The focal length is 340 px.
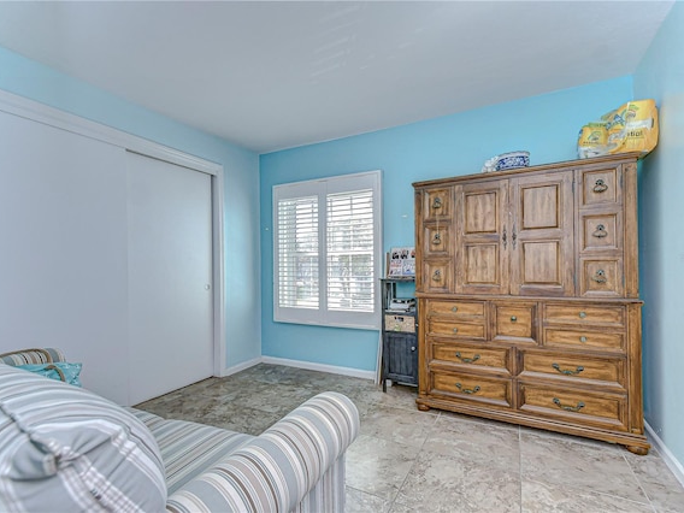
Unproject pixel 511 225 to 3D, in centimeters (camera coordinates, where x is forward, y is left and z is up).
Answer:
(252, -123, 22)

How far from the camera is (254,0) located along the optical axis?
180 centimetres

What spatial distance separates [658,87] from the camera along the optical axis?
7.13ft

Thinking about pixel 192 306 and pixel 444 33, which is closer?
pixel 444 33

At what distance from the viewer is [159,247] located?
10.4 ft

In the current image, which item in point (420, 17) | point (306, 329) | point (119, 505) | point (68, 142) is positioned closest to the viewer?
point (119, 505)

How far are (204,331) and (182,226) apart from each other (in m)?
1.12

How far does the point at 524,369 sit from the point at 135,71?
347 centimetres

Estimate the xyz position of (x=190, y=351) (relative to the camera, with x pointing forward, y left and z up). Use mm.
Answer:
(3478, 1535, -959)

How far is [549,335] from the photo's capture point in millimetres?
2373

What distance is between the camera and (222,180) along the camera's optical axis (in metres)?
3.74

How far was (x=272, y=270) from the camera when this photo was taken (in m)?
4.21

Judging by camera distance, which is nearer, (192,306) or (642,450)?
(642,450)

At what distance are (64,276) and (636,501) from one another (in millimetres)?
3669

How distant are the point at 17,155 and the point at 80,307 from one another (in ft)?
3.58

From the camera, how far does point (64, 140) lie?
2.44m

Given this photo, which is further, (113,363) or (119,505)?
(113,363)

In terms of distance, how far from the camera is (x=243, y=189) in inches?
160

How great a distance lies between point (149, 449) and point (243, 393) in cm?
274

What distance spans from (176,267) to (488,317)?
283 cm

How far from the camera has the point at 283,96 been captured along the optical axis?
2856 millimetres

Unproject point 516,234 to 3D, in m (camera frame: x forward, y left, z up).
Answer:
(2.51, -1.26, 0.16)

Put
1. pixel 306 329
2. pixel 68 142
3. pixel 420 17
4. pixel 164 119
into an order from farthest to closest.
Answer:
pixel 306 329, pixel 164 119, pixel 68 142, pixel 420 17
